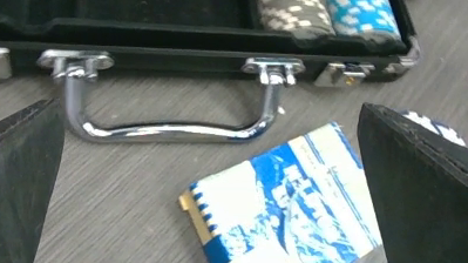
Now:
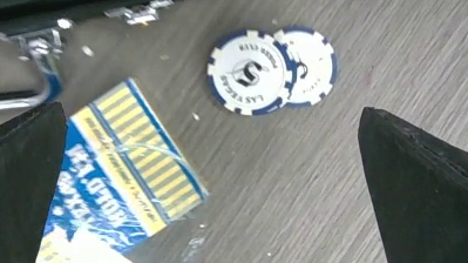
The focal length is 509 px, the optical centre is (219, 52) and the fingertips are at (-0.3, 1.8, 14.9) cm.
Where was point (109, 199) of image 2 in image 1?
[324, 214]
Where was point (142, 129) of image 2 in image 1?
[346, 162]
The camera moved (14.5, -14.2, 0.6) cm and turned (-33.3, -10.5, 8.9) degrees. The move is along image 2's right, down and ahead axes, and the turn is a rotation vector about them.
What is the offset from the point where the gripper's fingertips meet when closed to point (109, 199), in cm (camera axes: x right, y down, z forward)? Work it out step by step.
In image 1: (324, 214)
Lens distortion: small
With the camera's turn undone = (324, 214) rotated by (33.3, 10.5, -8.9) degrees = (430, -117)
Disparity in x = 430 - 109 = 321 px
Pixels from centre = 430 - 219 = 211 px
Depth = (focal length · move right - pixels from centre · move ahead) / disparity = (509 · 14.5 - 211 · 0.6) / 321 = (7380.5 - 126.6) / 321 = 7253.9 / 321 = 22.6 cm
Right of the camera = (x - centre x) · depth / focal length = (109 - 219) · 22.6 / 509 = -4.9 cm
Down from the camera = (y - centre y) · depth / focal length = (199 - 52) · 22.6 / 509 = 6.5 cm
From the fingertips = (right, down, depth) - fingertips = (-4.9, 6.5, 22.6) - (-0.3, 1.8, 14.9) = (-4.6, 4.7, 7.7) cm
Would closing now pinch that exact spot? no
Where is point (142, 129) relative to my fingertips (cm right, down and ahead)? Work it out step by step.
In image 1: (346, 162)
Lens distortion: small
With the camera's turn undone = (346, 162) rotated by (33.3, 10.5, -8.9) degrees = (457, -181)
Disparity in x = 457 - 142 = 315 px
Pixels from centre = 457 - 219 = 238 px
Depth = (focal length · move right - pixels from centre · move ahead) / disparity = (509 · 14.5 - 238 · 0.6) / 315 = (7380.5 - 142.8) / 315 = 7237.7 / 315 = 23.0 cm
Right of the camera = (x - centre x) · depth / focal length = (142 - 219) · 23.0 / 509 = -3.5 cm
Down from the camera = (y - centre y) · depth / focal length = (129 - 52) · 23.0 / 509 = 3.5 cm
From the fingertips = (right, down, depth) - fingertips = (-3.5, 3.5, 23.0) - (-0.3, 1.8, 14.9) = (-3.2, 1.7, 8.1) cm
Would closing now pinch that exact spot? no
